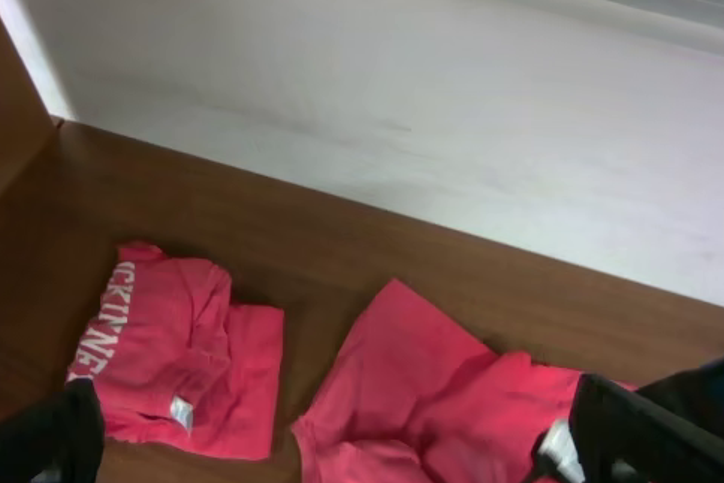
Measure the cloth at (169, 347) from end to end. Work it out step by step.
Physical span: about 21.9 cm
Edges: (84, 333), (277, 367)
Span in the image = sqrt((277 - 84)^2 + (367 - 333)^2) = 196 px
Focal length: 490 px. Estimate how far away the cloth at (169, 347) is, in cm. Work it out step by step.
Distance from the camera = focal length * physical span / span in the image = 490 * 21.9 / 196 = 54.8 cm
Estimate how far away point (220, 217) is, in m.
0.715
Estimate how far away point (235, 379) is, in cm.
55.7
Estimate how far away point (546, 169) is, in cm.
61.2
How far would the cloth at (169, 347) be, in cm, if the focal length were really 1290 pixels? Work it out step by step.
Distance from the camera = focal length * physical span / span in the image = 1290 * 21.9 / 196 = 144.1 cm
